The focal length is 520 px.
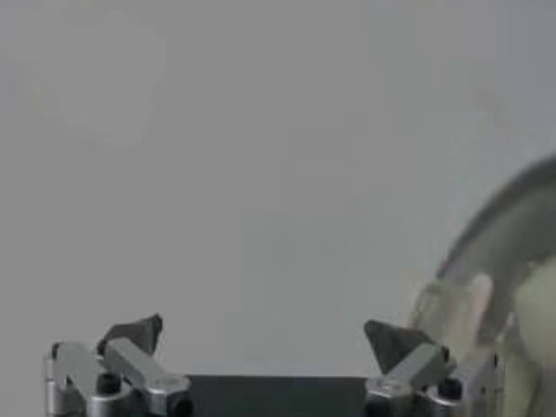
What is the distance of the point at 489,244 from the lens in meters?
0.413

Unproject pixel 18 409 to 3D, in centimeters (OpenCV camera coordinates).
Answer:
(-31.2, 24.1, 60.1)

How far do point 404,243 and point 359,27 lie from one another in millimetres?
287

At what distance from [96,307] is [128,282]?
4.9cm

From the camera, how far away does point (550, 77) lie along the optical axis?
2.336ft

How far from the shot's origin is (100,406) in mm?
144

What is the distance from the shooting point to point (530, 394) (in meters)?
0.369

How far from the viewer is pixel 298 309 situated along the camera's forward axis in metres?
0.642

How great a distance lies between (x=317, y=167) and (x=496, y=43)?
0.301m

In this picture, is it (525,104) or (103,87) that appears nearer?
(103,87)

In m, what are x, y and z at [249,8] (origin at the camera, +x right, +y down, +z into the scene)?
(-0.038, -0.262, 0.672)

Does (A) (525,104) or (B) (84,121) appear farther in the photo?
(A) (525,104)

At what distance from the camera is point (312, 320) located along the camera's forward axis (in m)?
0.641

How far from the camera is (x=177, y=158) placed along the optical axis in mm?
649

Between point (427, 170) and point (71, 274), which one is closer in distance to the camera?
point (71, 274)

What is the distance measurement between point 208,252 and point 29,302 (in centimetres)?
22.9

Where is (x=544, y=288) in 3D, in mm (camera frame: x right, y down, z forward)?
(171, 52, 346)

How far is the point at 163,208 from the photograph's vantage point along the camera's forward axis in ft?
2.106

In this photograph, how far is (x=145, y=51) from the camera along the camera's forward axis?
65.6 centimetres

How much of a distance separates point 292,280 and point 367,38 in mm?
331

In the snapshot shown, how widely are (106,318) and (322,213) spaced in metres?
0.297
